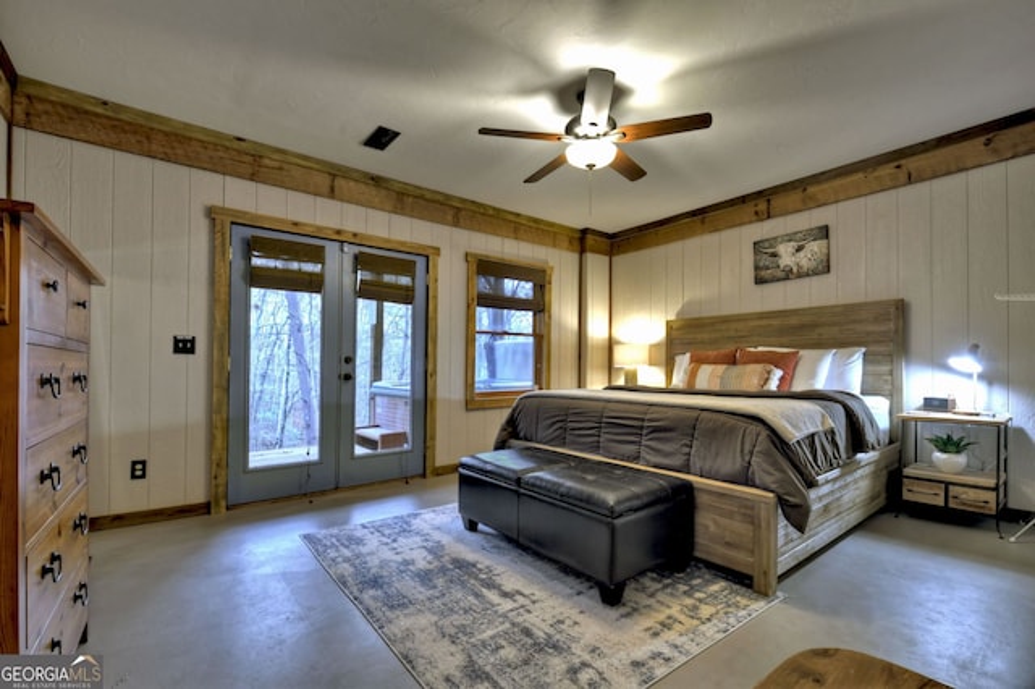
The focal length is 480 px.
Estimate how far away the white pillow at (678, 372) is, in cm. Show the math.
Edges: (683, 353), (677, 388)
Actual size: about 33.0 cm
Size in pixels = sqrt((683 - 677)^2 + (388 - 353)^2) = 36 px
Depth = focal length * actual size / size in pixels = 480 * 33.0 / 36 = 440.0 cm
